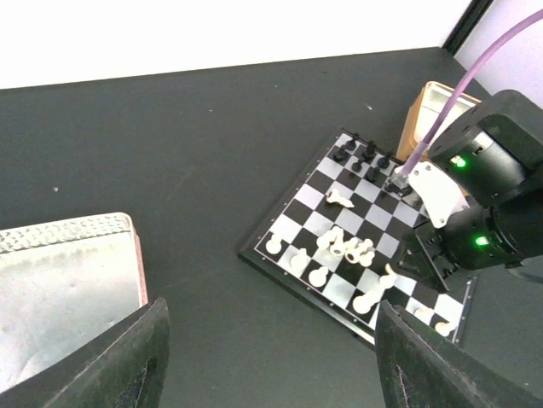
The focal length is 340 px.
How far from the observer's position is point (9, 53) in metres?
0.47

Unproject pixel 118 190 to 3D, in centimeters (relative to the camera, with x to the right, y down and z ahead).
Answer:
(-20.0, -1.7, 43.4)

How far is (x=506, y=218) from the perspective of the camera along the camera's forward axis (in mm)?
252

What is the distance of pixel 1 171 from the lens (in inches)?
16.61

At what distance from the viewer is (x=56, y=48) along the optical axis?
49.0 centimetres

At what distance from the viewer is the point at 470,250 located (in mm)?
286

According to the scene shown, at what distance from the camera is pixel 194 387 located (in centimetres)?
33.1

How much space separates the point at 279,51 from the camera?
64.4cm

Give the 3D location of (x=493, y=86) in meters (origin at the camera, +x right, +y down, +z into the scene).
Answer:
(0.502, -0.266, 0.748)

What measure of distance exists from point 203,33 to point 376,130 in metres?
0.34

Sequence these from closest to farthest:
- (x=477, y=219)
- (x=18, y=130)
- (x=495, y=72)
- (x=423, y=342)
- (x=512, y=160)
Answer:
(x=423, y=342), (x=512, y=160), (x=477, y=219), (x=18, y=130), (x=495, y=72)

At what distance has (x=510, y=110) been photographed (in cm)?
21.4

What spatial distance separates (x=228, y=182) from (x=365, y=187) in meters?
0.20

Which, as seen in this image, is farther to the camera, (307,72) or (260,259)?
(307,72)

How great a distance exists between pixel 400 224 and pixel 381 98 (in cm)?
28.7

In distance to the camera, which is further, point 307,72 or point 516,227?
point 307,72

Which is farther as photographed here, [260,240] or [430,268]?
[260,240]

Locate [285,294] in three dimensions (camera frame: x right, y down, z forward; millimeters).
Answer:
(17, 107, 398)

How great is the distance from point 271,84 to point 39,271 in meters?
0.45

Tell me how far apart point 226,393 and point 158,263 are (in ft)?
0.53

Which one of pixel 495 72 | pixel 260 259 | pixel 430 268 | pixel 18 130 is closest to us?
pixel 430 268

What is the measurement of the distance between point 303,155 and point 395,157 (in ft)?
0.51

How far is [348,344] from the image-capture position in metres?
0.38
